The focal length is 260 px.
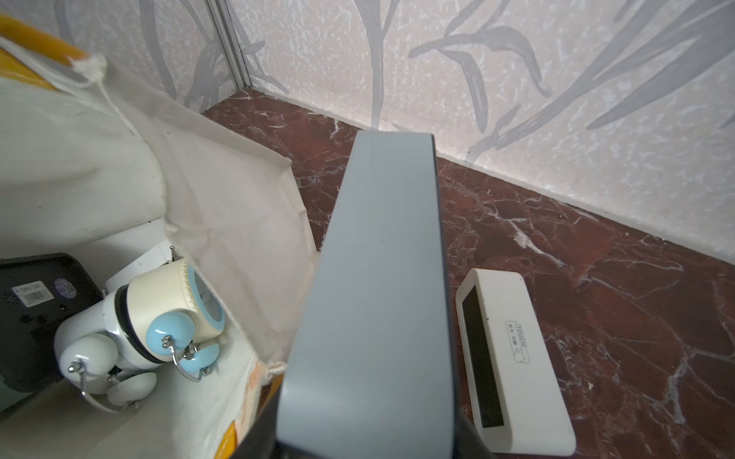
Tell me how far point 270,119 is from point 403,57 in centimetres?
29.2

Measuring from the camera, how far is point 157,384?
9.45 inches

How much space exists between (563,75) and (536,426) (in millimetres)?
382

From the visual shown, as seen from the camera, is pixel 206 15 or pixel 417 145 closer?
pixel 417 145

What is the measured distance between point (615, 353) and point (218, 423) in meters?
0.394

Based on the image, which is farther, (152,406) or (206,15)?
(206,15)

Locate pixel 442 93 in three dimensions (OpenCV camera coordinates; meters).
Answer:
(0.141, -0.215, 0.434)

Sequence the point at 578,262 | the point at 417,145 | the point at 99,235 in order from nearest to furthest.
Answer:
the point at 417,145
the point at 99,235
the point at 578,262

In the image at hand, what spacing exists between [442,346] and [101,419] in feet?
0.986

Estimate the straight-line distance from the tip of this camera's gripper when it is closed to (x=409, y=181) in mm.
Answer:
75

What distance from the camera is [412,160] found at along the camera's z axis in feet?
0.396

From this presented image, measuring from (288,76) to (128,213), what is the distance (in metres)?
0.447

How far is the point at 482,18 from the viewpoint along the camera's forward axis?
0.347m

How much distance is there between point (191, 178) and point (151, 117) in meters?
0.031

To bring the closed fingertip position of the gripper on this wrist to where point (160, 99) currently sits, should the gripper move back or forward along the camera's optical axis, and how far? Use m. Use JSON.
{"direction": "forward", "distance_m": 0.034}

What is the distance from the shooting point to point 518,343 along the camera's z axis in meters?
0.215

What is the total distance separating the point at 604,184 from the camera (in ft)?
1.265

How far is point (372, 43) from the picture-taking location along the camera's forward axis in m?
0.445

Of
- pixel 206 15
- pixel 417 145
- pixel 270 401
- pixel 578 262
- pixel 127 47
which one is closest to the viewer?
pixel 270 401

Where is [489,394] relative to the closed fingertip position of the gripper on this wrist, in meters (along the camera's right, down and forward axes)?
(0.109, 0.078, 0.121)

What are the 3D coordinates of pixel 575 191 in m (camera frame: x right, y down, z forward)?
(0.347, -0.059, 0.412)

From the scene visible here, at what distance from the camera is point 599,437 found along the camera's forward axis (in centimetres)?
23.3

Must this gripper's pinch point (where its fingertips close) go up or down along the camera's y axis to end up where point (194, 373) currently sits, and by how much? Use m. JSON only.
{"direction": "down", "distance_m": 0.071}

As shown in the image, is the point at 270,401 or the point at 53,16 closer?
the point at 270,401

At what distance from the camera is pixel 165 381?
243 millimetres

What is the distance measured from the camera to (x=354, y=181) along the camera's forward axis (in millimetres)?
112

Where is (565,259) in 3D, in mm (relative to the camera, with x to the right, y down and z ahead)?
(271, 36, 337)
